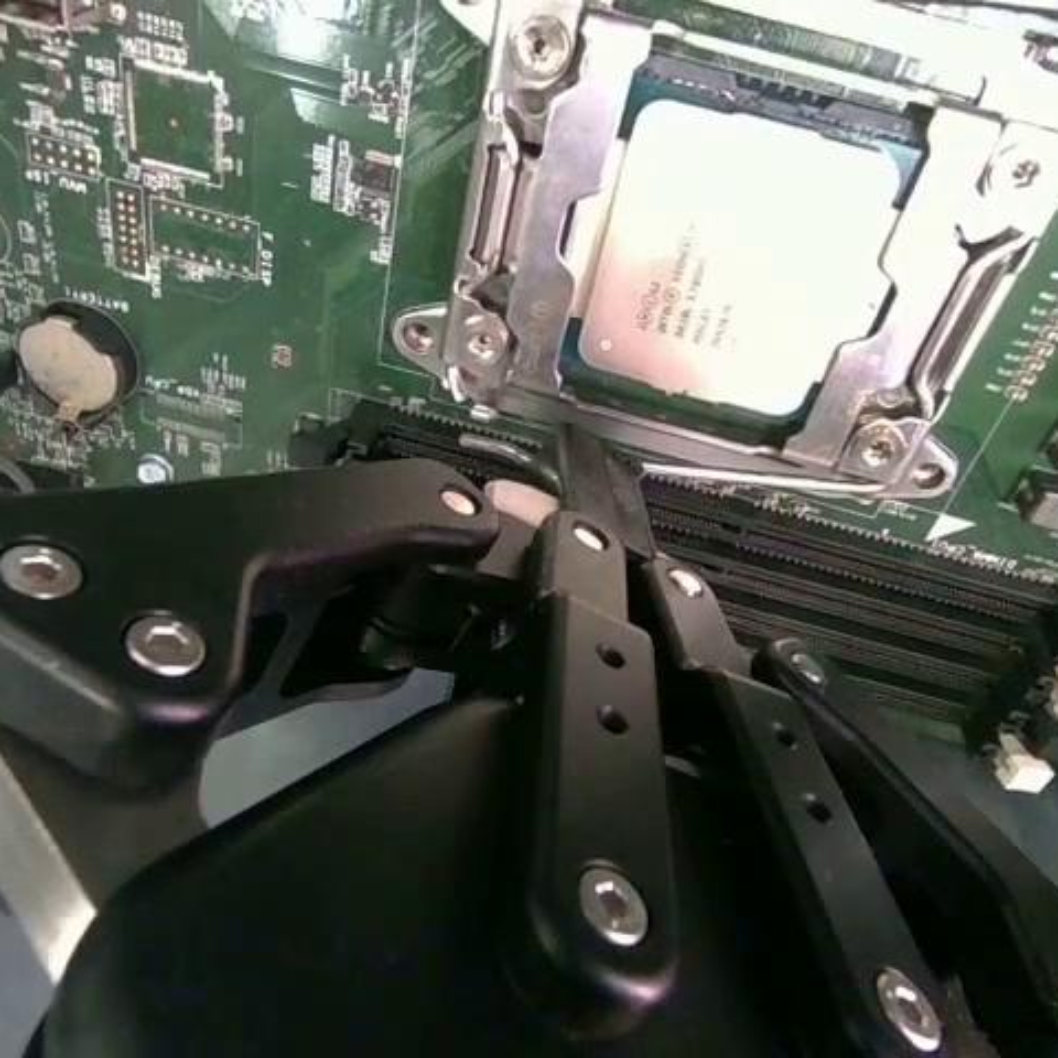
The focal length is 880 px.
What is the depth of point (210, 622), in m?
0.07
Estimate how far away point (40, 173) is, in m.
0.15
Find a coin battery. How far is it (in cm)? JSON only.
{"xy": [69, 364], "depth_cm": 16.8}
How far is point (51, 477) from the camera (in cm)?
19.3
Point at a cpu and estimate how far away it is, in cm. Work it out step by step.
Pixel: (757, 245)
Endpoints: (607, 225), (883, 301)
Apparent size = sqrt((883 - 607)^2 + (301 - 225)^2) = 286 px
Real size ≈ 4.4 cm
Depth = focal length * real size / apparent size = 880 * 4.4 / 286 = 13.5 cm
